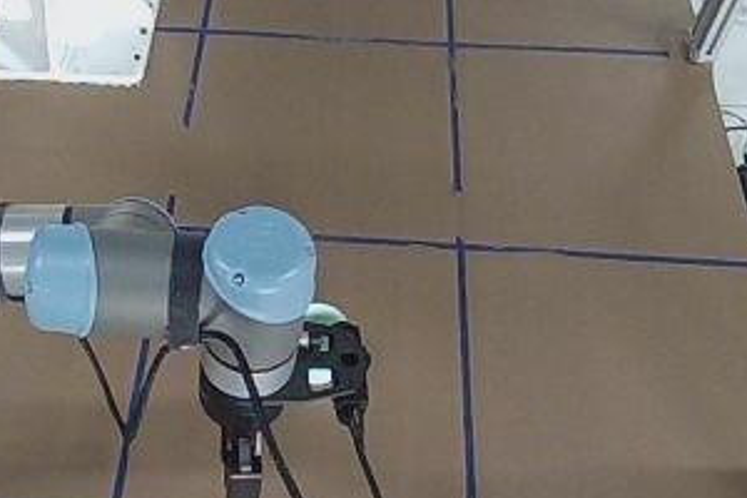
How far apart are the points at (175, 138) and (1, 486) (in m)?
0.557
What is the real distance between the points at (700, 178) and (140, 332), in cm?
98.3
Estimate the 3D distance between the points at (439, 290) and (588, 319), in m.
0.192
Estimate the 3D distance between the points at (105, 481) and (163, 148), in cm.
51.2
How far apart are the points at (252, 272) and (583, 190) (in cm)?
83.9
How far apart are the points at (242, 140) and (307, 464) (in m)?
0.512
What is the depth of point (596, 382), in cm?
112.3
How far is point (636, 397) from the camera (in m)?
1.112
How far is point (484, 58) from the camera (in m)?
1.452
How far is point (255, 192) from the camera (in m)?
1.299
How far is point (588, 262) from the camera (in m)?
1.227
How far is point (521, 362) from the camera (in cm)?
114.0
